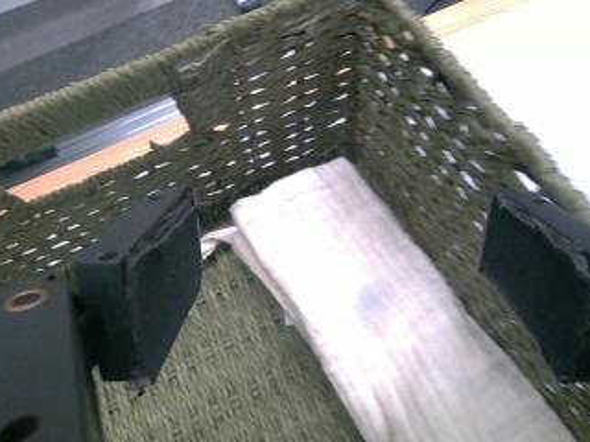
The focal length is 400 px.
Along the viewing direction, how far away is the spot at pixel (502, 192)?
0.097m
Depth of the spot at pixel (30, 54) from the viewer?
1.280m
Range to the spot at pixel (316, 139)?
0.237m
From the camera's viewpoint, is the spot at pixel (327, 146) closer in than the spot at pixel (426, 183)? Write 1 for yes and 0 for no.
0
Estimate the distance that separates the spot at pixel (8, 94) and the spot at pixel (327, 146).
1.349m
